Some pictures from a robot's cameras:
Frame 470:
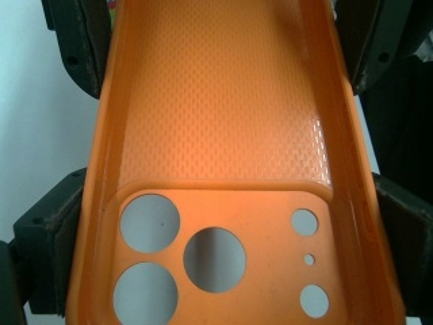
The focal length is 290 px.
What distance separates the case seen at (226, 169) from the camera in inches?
3.3 in.

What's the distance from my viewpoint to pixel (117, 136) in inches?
3.3 in.

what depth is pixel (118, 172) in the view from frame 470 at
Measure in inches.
3.2 in.

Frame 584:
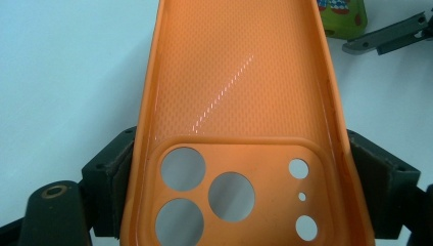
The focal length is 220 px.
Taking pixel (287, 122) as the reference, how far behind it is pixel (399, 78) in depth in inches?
4.6 in.

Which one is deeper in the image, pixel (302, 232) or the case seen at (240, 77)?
Pixel (302, 232).

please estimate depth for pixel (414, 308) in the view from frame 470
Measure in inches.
2.5 in.

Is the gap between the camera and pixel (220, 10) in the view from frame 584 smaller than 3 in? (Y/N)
N.

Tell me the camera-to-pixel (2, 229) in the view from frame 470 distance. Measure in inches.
5.8 in.

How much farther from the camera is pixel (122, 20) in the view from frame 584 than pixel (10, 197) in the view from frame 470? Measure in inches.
1.9 in.

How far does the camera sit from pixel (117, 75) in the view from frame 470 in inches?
3.5 in.

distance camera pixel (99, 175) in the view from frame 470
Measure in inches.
3.0 in.

